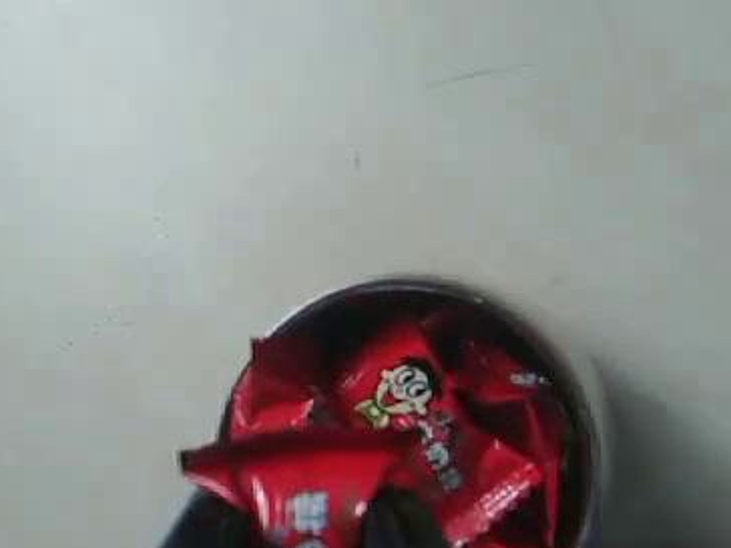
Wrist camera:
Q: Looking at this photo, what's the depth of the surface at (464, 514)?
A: The surface at (464, 514) appears at a camera distance of 6.8 inches.
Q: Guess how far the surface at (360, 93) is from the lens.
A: The image puts the surface at (360, 93) at a depth of 10.1 inches.
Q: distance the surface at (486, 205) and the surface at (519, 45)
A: The 3D distance between the surface at (486, 205) and the surface at (519, 45) comes to 1.6 inches.
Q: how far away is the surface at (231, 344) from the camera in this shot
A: From where the picture was taken, the surface at (231, 344) is about 10.1 inches away.
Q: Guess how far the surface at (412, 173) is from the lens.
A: In this image, the depth of the surface at (412, 173) is roughly 9.9 inches.
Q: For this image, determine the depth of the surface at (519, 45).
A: The distance between the lens and the surface at (519, 45) is 9.8 inches.
